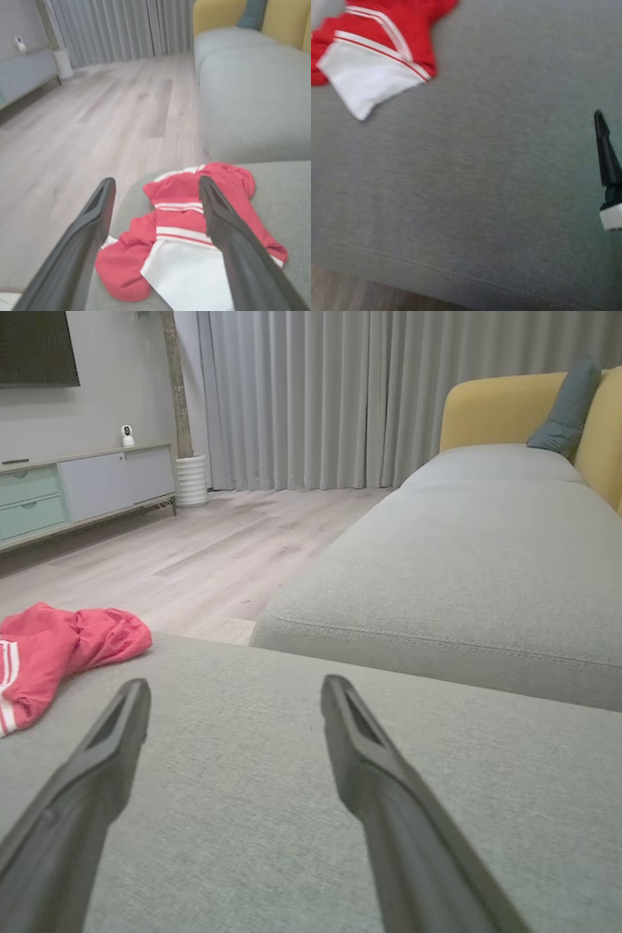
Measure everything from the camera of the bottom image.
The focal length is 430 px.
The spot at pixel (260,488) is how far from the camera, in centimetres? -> The camera is 405.4 cm from the spot at pixel (260,488).
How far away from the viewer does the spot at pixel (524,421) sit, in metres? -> About 2.372 m.
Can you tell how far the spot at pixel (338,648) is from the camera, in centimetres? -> 55.9 cm from the camera.
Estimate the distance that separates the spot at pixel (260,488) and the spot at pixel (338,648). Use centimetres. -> That's roughly 375.7 cm.
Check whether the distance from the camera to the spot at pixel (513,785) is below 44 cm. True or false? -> True
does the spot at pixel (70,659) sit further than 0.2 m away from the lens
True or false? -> True
